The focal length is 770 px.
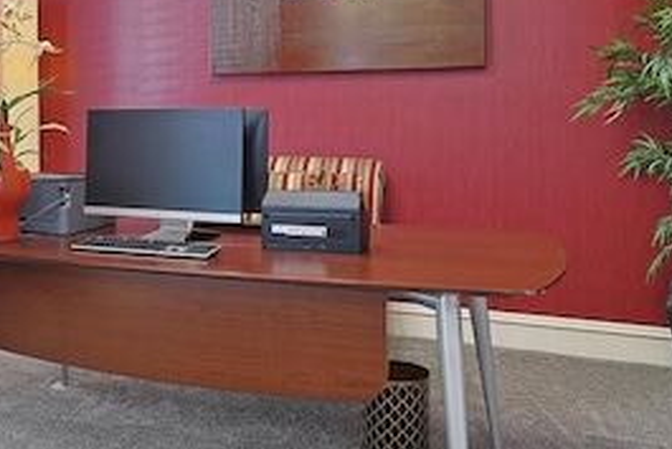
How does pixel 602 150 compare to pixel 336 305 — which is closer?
pixel 336 305

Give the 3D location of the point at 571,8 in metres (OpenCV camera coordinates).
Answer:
(0.98, -0.93, 3.39)

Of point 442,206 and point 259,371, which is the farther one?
point 442,206

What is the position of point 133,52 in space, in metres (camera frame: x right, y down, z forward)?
(-1.09, -0.93, 3.97)

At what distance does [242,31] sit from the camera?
12.2 ft

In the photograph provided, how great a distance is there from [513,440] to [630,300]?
45.4 inches

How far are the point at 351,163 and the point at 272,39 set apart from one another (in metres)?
0.71

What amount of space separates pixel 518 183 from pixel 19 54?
2.52m

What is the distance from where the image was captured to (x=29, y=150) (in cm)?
396

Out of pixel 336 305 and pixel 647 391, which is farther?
pixel 647 391

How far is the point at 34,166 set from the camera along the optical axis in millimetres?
4075

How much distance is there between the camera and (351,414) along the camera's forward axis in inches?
109

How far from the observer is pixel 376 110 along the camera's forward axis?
3664 millimetres

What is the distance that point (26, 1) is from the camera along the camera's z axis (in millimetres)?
3899

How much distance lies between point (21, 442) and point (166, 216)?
2.86ft

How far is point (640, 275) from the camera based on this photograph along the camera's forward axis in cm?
350

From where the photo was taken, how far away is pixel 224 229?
2.46 metres

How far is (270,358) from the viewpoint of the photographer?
2019mm

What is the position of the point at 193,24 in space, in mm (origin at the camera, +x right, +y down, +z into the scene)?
(-735, -1040, 3858)

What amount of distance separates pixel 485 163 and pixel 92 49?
84.1 inches

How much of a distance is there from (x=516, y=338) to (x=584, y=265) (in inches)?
17.0
